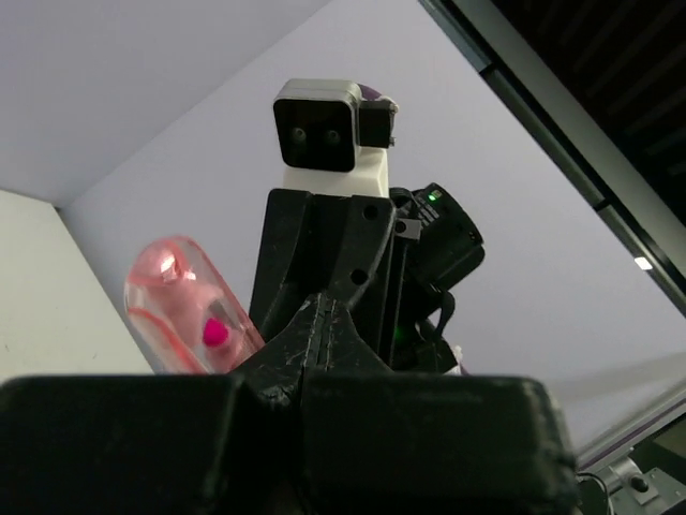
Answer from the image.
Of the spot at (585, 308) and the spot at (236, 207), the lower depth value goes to the spot at (585, 308).
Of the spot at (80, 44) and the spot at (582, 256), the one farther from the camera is the spot at (582, 256).
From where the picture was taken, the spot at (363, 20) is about 86.3 centimeters away.
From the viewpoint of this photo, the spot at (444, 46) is 83.3 centimeters away.
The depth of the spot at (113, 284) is 88.9 centimeters.
